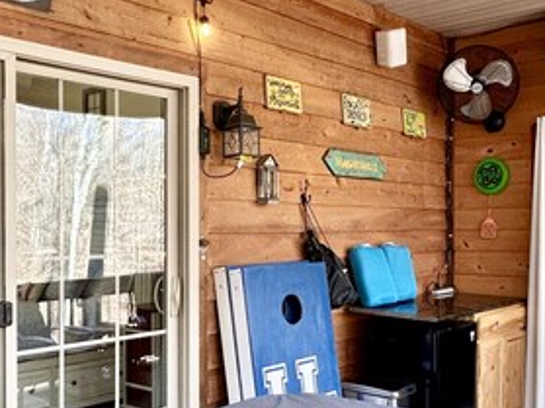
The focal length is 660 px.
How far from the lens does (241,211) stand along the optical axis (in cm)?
337

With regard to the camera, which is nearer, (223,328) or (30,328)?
(30,328)

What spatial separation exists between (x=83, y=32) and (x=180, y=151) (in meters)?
0.68

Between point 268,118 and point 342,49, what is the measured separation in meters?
0.81

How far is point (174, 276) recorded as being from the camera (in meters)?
3.11

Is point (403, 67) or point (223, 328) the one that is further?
point (403, 67)

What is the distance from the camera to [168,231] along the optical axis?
3115 mm

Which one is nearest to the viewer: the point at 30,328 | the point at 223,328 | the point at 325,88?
the point at 30,328

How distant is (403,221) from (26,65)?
2590 mm

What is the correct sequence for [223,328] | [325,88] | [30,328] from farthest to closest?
1. [325,88]
2. [223,328]
3. [30,328]

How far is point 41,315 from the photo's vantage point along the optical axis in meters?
2.70

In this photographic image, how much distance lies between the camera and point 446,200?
4.81 metres

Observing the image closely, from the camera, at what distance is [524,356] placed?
13.9ft

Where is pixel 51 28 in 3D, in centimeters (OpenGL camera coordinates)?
(-86, 68, -266)

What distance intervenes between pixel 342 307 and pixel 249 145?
3.84ft

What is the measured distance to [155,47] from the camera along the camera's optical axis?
3014 millimetres

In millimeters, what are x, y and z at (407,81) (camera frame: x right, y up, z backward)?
(932, 839, -4497)

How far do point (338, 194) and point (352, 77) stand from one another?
0.74 meters

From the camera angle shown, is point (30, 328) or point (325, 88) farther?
point (325, 88)

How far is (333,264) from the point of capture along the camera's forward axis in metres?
3.70

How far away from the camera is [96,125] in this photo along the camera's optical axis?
9.58 ft

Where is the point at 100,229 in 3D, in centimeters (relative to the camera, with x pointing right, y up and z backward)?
(-74, -12, -291)

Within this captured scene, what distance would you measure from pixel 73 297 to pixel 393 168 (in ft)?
7.61
